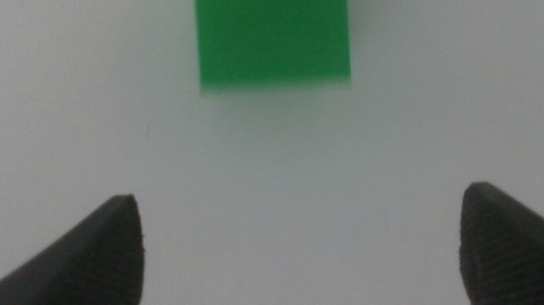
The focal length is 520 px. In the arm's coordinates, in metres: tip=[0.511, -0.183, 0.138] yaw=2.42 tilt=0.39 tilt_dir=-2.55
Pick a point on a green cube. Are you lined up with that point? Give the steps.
Green cube: at (271, 5)
Where the gripper would land: (278, 164)
Gap right in the picture ≈ -0.003 m
Gap up in the picture ≈ 0.058 m
Picture right, in the arm's axes = (cos(yaw), sin(yaw)) = (cos(2.42), sin(2.42)) = (-0.751, 0.661)
Picture up, in the arm's axes = (-sin(yaw), cos(yaw)) = (-0.661, -0.751)
Move = gap right × picture right + gap up × picture up = -0.003 × (-0.751, 0.661) + 0.058 × (-0.661, -0.751) = (-0.036, -0.046) m
New position = tip + move = (0.511, -0.183) + (-0.036, -0.046) = (0.475, -0.229) m
Distance to move = √((-0.036)² + (-0.046)²) = 0.058 m
Lined up (within 0.02 m)? 0.058 ≥ 0.02, so no
